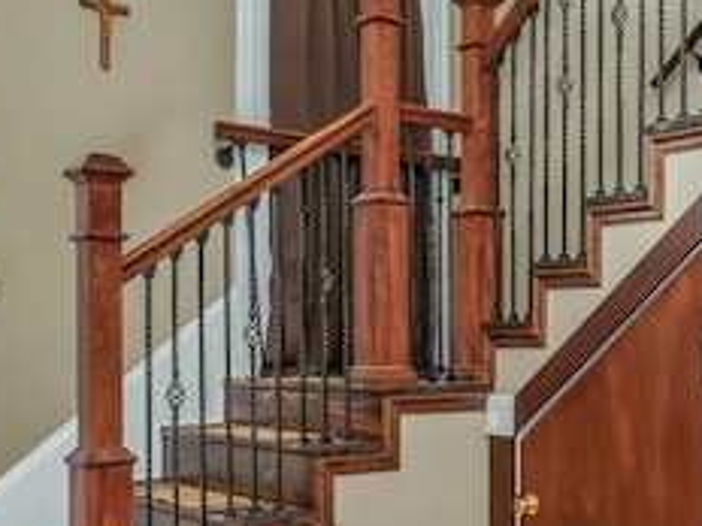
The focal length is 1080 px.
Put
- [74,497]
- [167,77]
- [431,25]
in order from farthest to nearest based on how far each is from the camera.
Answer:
[431,25]
[167,77]
[74,497]

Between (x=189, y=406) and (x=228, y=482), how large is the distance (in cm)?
65

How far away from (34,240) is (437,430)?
5.04ft

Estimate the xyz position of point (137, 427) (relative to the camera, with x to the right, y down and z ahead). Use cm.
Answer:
(-77, 62, 414)

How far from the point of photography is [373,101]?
360 cm

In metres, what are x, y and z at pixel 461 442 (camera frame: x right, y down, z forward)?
(0.38, 0.61, 3.62)

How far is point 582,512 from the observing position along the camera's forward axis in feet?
10.8

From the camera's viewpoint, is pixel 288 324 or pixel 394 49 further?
pixel 288 324

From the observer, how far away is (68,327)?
3.98m

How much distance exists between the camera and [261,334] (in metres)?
4.34

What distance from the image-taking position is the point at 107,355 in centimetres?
299

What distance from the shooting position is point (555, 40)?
4590 mm

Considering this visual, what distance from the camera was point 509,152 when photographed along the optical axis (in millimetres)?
3850

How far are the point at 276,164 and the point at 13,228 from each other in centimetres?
109

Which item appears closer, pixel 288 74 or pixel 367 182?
pixel 367 182

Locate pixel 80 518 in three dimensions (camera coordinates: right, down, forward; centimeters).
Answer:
(-69, 68, 294)

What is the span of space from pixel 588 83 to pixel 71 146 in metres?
2.09

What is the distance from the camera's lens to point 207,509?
136 inches

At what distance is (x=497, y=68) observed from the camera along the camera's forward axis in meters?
3.90

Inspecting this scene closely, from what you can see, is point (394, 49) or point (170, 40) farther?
point (170, 40)

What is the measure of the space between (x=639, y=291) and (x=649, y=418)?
1.26 ft

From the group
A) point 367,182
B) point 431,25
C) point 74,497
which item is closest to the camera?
point 74,497

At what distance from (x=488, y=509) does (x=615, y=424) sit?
0.67m
